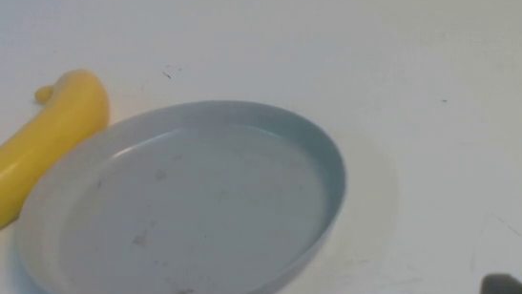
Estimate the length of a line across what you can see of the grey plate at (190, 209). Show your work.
Real size ≈ 18.6 cm
Edges: (22, 263), (343, 165)
Size in pixels = sqrt((343 - 22)^2 + (263 - 165)^2) = 336 px
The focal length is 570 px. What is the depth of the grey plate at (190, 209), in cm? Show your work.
Depth = focal length * real size / size in pixels = 570 * 18.6 / 336 = 31.6 cm
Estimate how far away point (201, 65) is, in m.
0.47
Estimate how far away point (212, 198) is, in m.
0.35
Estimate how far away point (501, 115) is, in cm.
39.1
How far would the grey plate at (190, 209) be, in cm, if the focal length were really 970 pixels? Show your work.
Depth = focal length * real size / size in pixels = 970 * 18.6 / 336 = 53.7 cm
